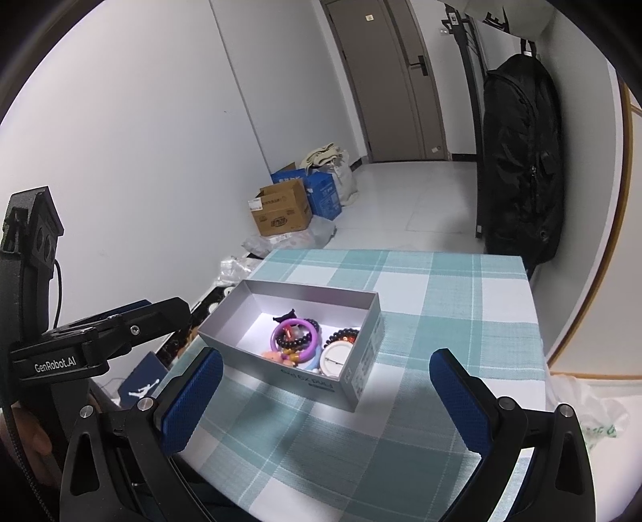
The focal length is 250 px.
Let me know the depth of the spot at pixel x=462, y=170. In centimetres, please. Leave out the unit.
174.1
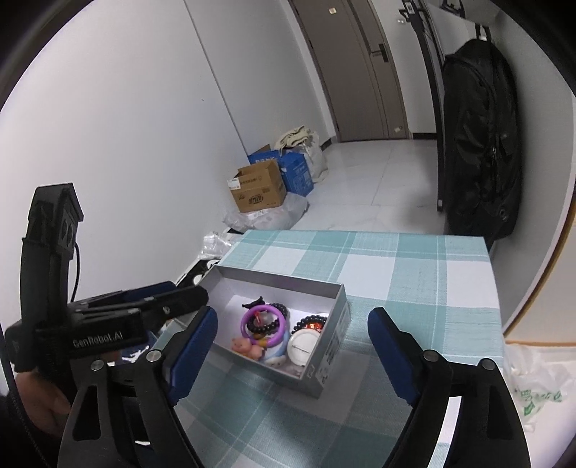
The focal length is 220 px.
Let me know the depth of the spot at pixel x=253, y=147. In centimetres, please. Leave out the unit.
138.1
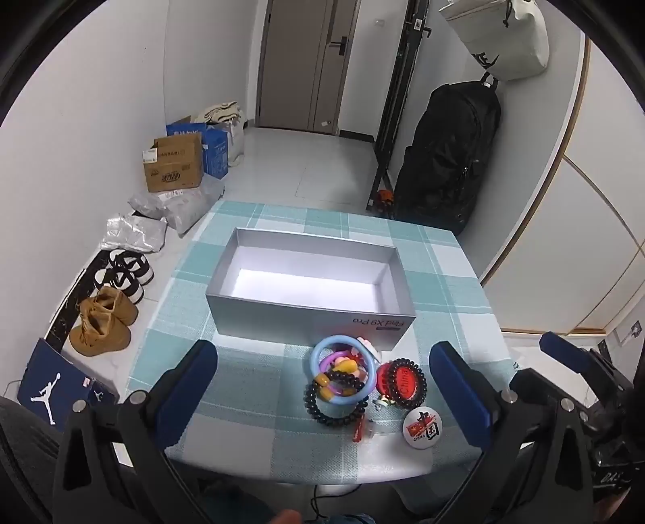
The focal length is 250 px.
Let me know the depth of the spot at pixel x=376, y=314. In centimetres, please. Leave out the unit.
19.9
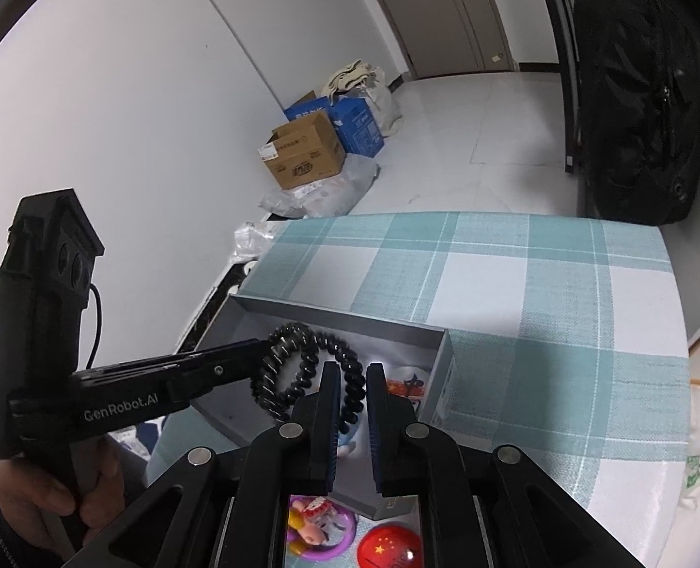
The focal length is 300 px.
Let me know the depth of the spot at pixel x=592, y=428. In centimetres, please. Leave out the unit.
11.6
